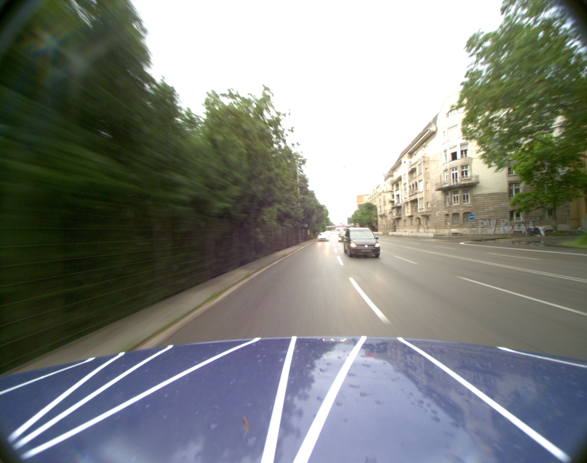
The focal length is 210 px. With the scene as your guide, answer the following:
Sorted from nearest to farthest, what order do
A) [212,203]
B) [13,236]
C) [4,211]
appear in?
1. [4,211]
2. [13,236]
3. [212,203]

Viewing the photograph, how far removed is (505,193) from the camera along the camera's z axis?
95.9ft

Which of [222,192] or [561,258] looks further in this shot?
[561,258]

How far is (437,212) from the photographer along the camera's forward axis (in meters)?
35.9

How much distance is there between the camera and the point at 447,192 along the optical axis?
108ft

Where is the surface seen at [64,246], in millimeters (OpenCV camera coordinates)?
(-3856, 221, 3458)

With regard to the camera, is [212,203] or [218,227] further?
[218,227]

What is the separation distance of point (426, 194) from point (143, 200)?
44.5 m

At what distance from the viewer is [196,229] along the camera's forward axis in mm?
6037

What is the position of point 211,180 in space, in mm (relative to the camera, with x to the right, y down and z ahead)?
(-2206, -1424, 5484)

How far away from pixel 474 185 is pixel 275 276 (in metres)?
36.2

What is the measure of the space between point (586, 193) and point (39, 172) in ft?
139

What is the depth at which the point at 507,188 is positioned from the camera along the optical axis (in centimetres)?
2915

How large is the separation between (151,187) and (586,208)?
154ft

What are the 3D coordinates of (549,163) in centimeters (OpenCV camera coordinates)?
(2904, -805, 2353)

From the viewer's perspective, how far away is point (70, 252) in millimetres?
3326

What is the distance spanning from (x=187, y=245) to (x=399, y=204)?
56.8 metres

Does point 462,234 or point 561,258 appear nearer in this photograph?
point 561,258

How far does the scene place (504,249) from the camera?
15.4m

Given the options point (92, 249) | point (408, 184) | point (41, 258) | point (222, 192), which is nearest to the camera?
point (41, 258)

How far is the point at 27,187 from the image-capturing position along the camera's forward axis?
2124 mm

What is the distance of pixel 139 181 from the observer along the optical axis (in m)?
3.07

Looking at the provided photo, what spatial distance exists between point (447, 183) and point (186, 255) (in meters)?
38.8
